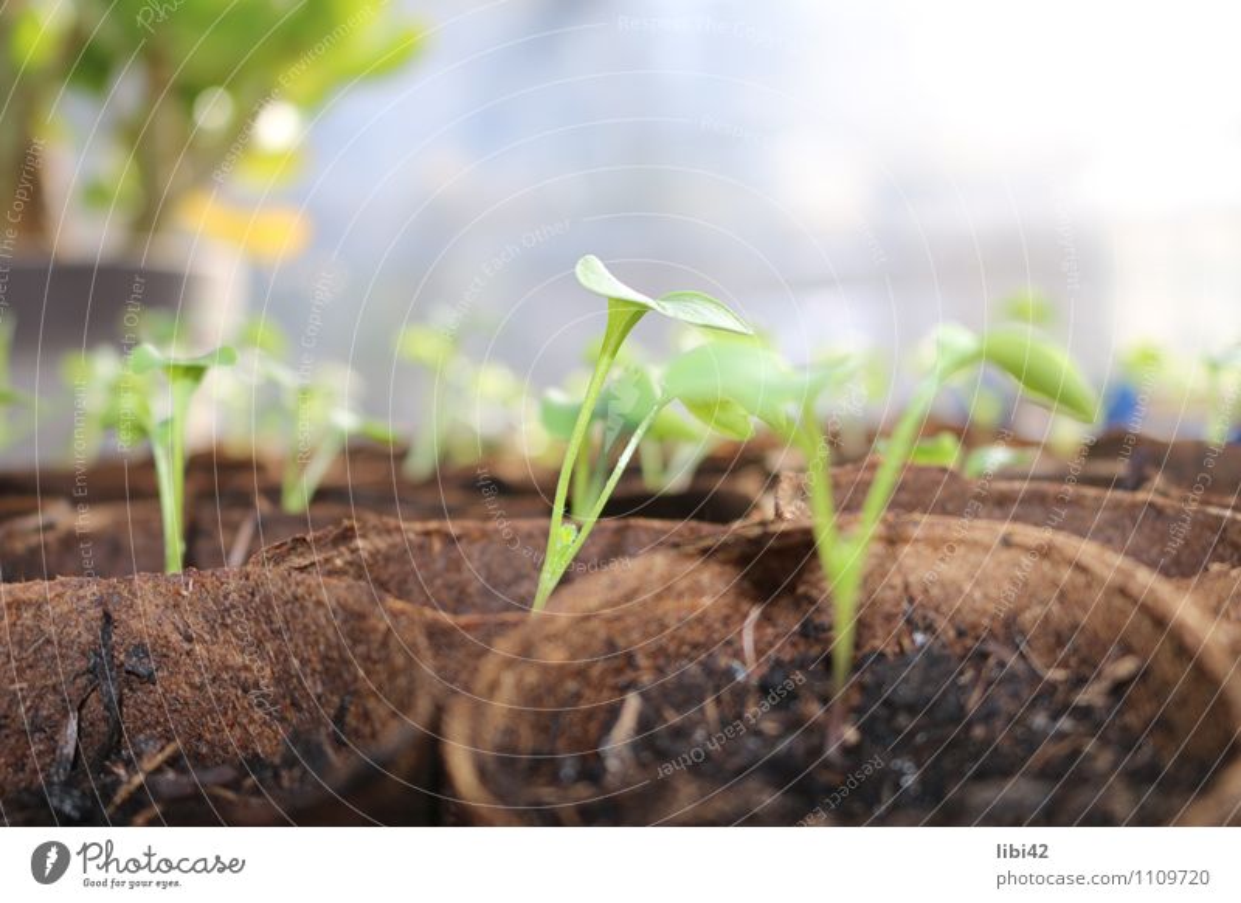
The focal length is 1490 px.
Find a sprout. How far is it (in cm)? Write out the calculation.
Position in the image: (798, 424)
Opposite edges: (708, 421), (1086, 384)
Size in the image = sqrt((1086 - 708)**2 + (421 - 384)**2) = 380 px
Physical size ~ 4.7 cm
Distance from the camera = focal length * physical size / size in the image = 1490 * 4.7 / 380 = 18.4 cm
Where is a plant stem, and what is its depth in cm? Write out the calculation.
Position in the image: (579, 435)
Opposite edges: (535, 608), (622, 304)
Size in the image = sqrt((622 - 535)**2 + (608 - 304)**2) = 316 px
Physical size ~ 3.9 cm
Distance from the camera = focal length * physical size / size in the image = 1490 * 3.9 / 316 = 18.4 cm
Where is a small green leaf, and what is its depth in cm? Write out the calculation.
Position in the image: (664, 303)
Opposite edges: (576, 272), (753, 331)
Size in the image = sqrt((753 - 576)**2 + (331 - 272)**2) = 187 px
Physical size ~ 2.1 cm
Distance from the camera = focal length * physical size / size in the image = 1490 * 2.1 / 187 = 16.7 cm
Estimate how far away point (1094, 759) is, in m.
0.182
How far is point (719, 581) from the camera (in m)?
0.196
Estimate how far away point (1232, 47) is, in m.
0.233
